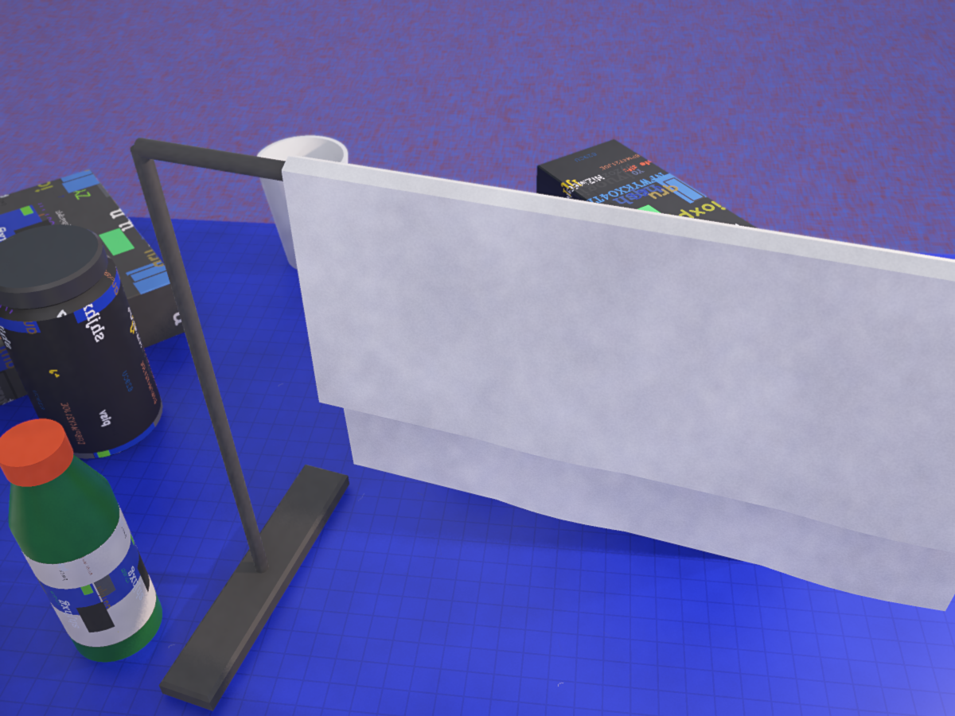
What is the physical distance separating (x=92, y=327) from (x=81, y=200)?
0.27m

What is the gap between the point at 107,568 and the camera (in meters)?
0.45

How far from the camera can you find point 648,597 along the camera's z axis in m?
0.52

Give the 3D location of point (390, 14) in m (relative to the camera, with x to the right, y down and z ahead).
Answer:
(-0.295, -1.161, 3.136)

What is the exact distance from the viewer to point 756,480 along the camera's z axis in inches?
13.44

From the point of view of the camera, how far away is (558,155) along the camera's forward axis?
93.29 inches

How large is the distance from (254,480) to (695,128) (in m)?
2.12

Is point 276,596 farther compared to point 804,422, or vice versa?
point 276,596

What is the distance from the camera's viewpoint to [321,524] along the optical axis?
1.811 ft

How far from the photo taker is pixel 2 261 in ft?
1.76

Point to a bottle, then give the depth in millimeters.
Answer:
(78, 543), 435 millimeters

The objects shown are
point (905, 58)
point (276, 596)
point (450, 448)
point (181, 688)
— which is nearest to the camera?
point (450, 448)

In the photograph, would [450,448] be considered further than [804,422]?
Yes

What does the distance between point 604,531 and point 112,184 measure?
82.28 inches

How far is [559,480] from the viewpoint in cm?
40.3

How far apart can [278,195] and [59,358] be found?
0.739 feet

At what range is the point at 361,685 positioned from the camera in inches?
18.88

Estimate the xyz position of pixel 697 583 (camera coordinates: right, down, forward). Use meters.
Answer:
(0.124, 0.127, 0.522)
